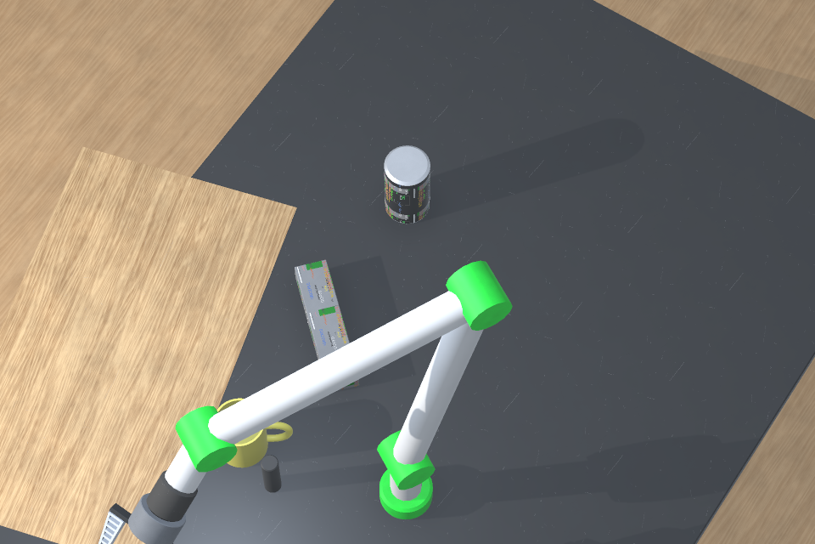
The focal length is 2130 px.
Q: Distance of the can at (x=407, y=184) from the lens?
A: 303 cm
Q: So how far is the can at (x=407, y=184) from the cylinder at (x=271, y=473)?
A: 46 cm
Q: How far away does the spot at (x=351, y=354) sit from the point where this was shot?
A: 252 cm
Q: what depth is the cylinder at (x=271, y=473) at
A: 288 cm
